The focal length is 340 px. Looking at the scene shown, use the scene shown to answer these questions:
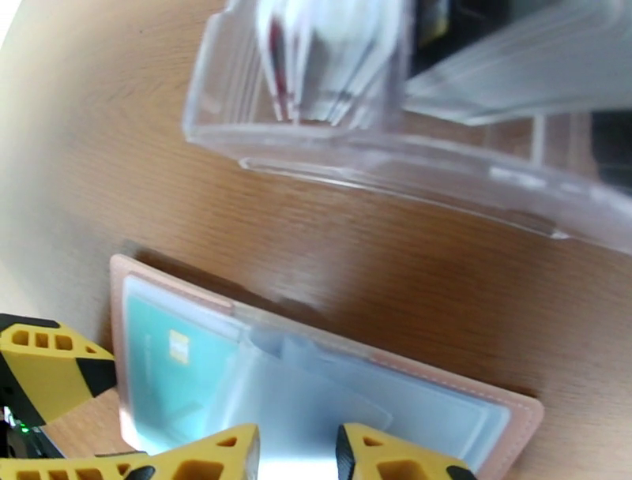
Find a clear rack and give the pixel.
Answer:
[378, 159]

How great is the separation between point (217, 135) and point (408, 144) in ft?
0.188

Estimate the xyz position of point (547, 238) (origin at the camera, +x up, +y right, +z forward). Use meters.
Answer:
(0.006, 0.062, 0.070)

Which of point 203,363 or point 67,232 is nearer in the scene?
point 203,363

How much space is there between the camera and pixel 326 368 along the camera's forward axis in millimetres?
94

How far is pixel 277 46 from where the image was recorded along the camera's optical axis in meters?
0.078

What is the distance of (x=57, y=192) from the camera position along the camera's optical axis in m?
0.137

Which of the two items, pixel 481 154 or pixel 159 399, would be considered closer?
pixel 481 154

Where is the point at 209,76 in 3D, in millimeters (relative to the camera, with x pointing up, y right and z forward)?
(62, -34, 94)

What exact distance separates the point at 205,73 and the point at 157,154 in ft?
0.111

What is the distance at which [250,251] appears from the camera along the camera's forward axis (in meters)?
0.100

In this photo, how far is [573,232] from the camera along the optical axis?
66 millimetres

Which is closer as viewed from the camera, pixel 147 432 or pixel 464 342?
pixel 464 342

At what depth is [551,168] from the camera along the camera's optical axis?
6.5 centimetres

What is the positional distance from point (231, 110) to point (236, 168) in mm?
19

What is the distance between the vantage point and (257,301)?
10.2 centimetres

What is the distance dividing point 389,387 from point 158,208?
9.7 centimetres

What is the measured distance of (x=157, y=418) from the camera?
122 millimetres
